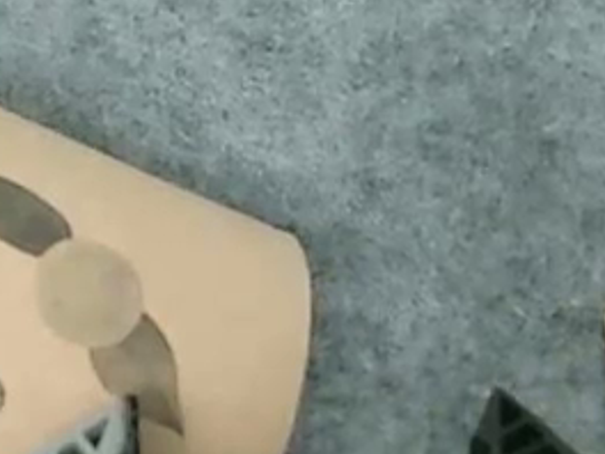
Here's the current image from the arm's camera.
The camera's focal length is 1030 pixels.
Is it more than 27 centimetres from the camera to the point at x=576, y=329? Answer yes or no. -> no
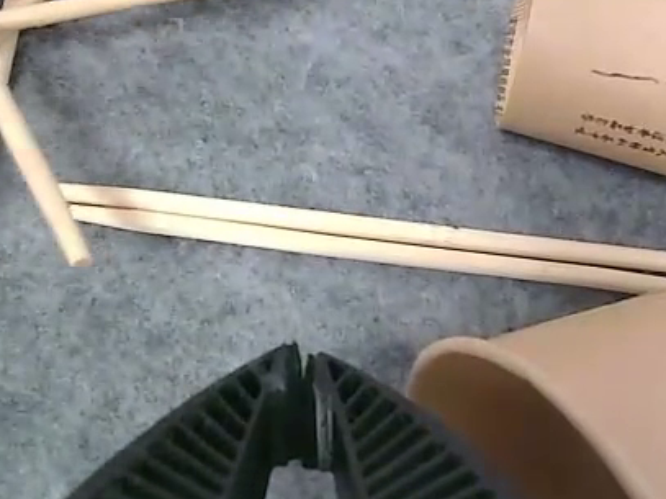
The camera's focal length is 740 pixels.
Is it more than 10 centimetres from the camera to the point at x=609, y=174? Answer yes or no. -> yes
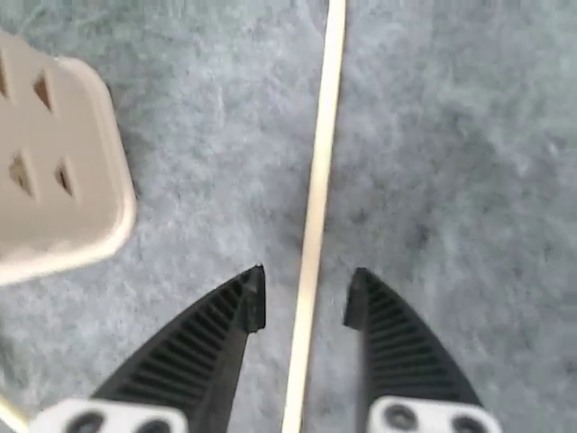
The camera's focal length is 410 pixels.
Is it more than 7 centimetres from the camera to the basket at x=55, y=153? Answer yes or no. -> yes
